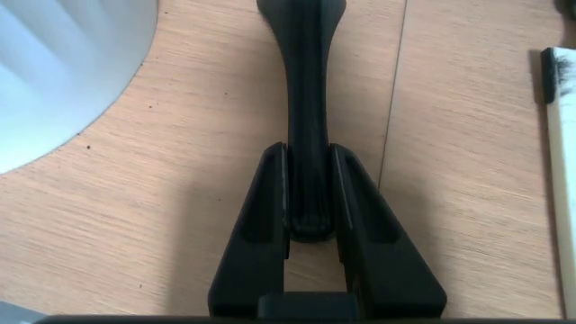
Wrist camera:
The spot at x=443, y=154 — depth in inches?
Answer:
~5.5 inches.
What's the distance to the spot at x=238, y=42 from the camera position in inches?
Answer:
~6.3 inches.
Need depth of the spot at x=95, y=265 from the camera. Give it in inches.
Answer:
~5.2 inches.
Find the depth of the spot at x=30, y=200. Give it in inches.
Answer:
~5.6 inches.
What depth does the camera see the spot at x=134, y=238 at in inches?
Answer:
~5.4 inches.
In this picture, how far from the camera is the spot at x=96, y=159 in inches?
Answer:
~5.7 inches.
